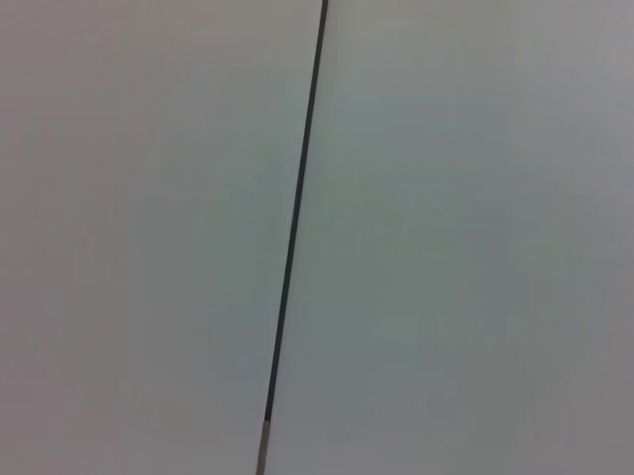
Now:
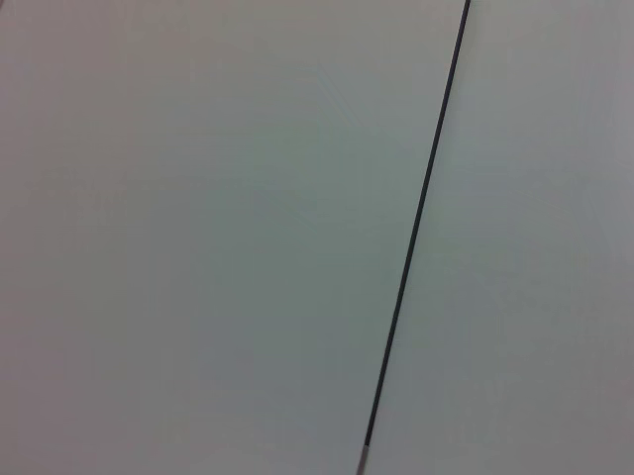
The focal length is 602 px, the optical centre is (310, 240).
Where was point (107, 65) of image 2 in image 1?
out of view
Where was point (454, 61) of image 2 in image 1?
out of view
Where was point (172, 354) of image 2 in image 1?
[20, 347]
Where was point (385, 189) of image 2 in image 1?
[264, 125]
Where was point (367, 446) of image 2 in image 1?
[268, 422]
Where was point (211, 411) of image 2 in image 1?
[74, 408]
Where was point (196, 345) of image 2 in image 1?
[49, 333]
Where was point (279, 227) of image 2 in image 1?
[141, 181]
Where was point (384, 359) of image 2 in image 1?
[279, 322]
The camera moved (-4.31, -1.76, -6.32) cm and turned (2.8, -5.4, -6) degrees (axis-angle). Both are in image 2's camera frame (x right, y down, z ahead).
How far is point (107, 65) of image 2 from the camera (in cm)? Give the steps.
Same point in image 1: out of view, so can't triangulate
Estimated depth ~ 48.8 cm
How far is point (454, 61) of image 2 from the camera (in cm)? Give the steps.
Same point in image 1: out of view, so can't triangulate
Estimated depth ~ 48.3 cm
